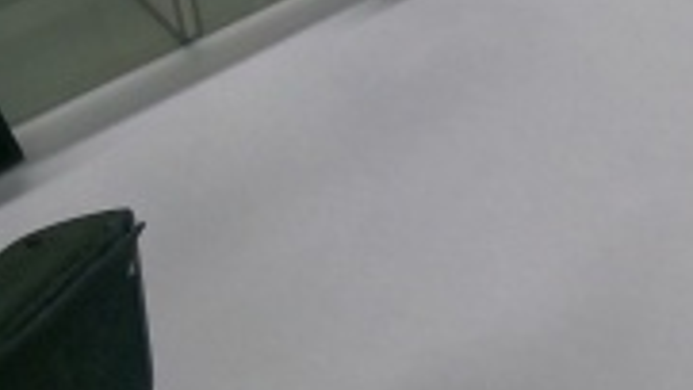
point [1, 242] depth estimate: 17 cm.
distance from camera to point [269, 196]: 17 cm.
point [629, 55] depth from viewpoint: 20 cm.
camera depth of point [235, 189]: 18 cm.
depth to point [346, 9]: 21 cm.
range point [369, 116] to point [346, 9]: 4 cm.
